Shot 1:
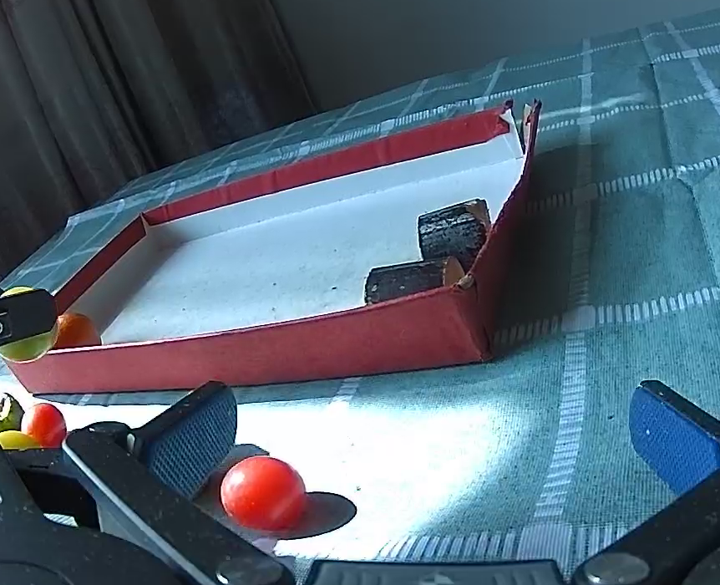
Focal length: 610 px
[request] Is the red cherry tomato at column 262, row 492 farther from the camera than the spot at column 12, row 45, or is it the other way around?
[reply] spot at column 12, row 45
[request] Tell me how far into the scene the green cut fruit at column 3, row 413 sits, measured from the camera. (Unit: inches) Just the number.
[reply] 12.3
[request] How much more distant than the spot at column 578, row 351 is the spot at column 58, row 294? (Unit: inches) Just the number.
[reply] 7.9
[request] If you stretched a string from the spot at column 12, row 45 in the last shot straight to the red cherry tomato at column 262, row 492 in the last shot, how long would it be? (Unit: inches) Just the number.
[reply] 42.3
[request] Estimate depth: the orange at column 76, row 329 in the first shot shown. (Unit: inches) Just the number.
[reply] 14.0
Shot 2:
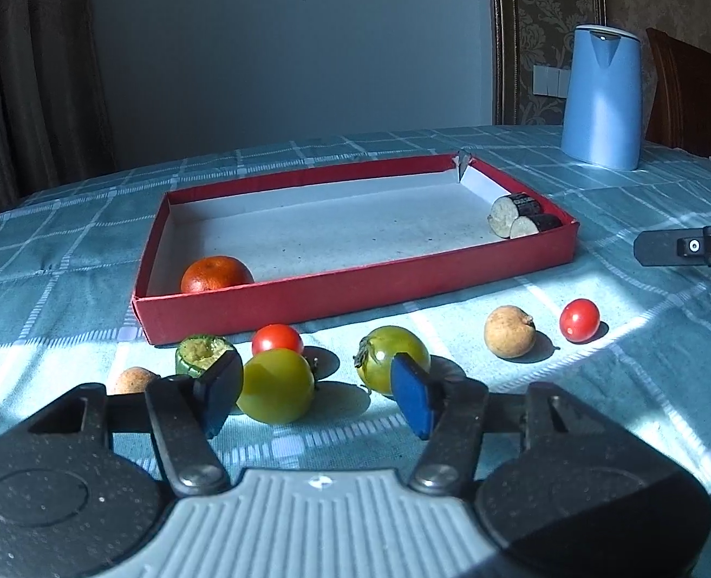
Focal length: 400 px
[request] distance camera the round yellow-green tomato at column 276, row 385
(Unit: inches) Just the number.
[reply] 6.3
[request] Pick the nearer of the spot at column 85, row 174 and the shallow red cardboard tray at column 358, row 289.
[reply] shallow red cardboard tray at column 358, row 289
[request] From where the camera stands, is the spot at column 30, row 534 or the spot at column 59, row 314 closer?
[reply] spot at column 30, row 534
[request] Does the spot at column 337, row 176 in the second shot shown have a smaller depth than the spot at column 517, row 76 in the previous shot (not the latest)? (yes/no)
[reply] yes
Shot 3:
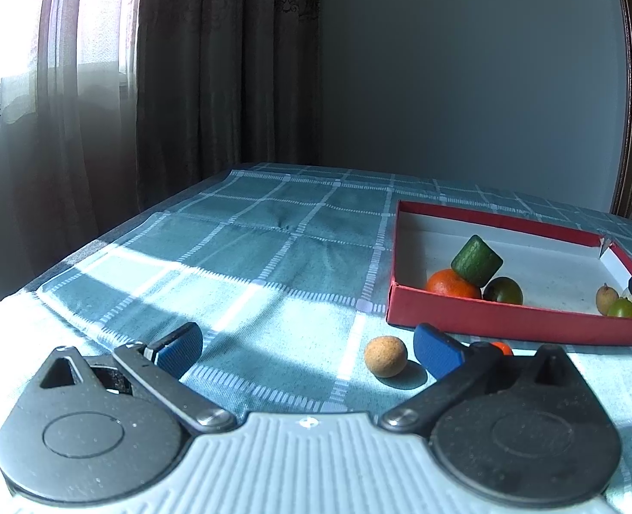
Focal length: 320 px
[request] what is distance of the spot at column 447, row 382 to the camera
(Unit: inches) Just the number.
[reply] 2.9
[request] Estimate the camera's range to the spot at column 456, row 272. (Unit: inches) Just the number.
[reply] 8.7
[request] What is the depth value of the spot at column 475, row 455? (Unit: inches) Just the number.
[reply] 1.7
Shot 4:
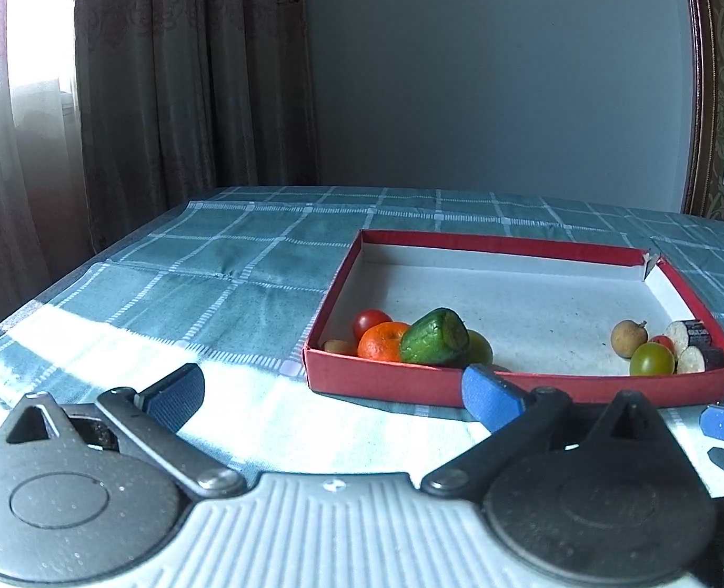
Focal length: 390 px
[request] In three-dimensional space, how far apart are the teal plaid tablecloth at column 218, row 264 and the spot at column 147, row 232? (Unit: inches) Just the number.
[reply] 7.8
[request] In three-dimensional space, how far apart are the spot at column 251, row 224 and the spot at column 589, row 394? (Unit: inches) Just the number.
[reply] 17.4
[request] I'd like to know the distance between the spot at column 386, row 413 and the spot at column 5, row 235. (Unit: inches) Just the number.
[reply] 29.8
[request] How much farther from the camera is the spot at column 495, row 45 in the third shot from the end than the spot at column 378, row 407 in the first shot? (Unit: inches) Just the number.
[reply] 27.6
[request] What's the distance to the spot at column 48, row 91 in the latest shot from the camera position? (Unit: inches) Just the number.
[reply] 20.6
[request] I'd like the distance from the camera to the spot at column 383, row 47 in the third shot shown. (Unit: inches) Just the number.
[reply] 41.4
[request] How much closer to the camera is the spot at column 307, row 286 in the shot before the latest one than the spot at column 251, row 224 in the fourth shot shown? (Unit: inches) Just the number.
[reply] 9.1
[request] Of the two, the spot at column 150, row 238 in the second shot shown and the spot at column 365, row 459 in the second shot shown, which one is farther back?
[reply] spot at column 150, row 238 in the second shot shown
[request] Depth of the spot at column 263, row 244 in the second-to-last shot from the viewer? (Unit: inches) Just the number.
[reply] 13.2
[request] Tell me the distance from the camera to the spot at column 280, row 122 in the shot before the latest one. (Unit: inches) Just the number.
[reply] 45.3
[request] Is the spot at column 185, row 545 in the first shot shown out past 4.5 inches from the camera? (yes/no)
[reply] no
